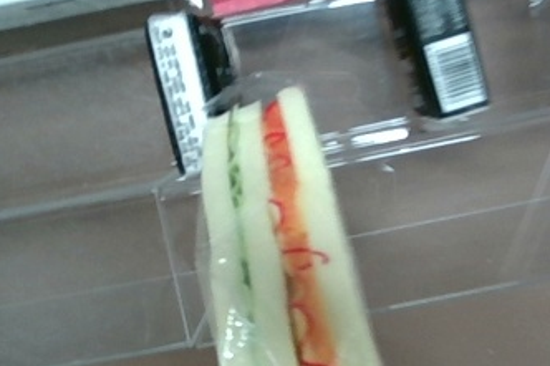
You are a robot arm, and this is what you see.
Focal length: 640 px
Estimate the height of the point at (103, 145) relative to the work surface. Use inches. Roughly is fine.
Around 0in

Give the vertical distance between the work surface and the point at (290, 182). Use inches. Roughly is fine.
Around 7in

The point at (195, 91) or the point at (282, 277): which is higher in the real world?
The point at (282, 277)

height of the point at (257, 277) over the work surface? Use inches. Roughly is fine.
Around 8in

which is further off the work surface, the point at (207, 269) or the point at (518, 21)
The point at (207, 269)

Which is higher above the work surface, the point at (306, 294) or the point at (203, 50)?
The point at (306, 294)

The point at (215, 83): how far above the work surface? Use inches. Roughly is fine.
Around 5in

